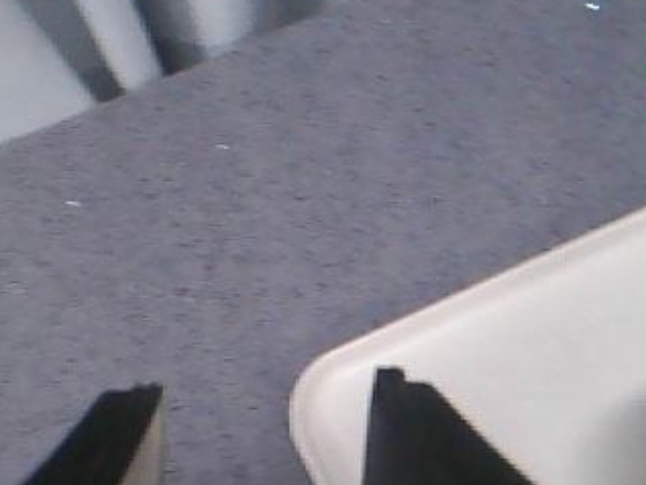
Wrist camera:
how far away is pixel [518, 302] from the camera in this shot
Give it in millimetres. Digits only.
482
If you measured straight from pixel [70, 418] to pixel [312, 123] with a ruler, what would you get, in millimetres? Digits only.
204
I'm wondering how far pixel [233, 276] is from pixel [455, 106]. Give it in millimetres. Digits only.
154
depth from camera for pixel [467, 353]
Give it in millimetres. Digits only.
471
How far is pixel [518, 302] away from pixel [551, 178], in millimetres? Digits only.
75
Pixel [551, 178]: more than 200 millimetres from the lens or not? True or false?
True.
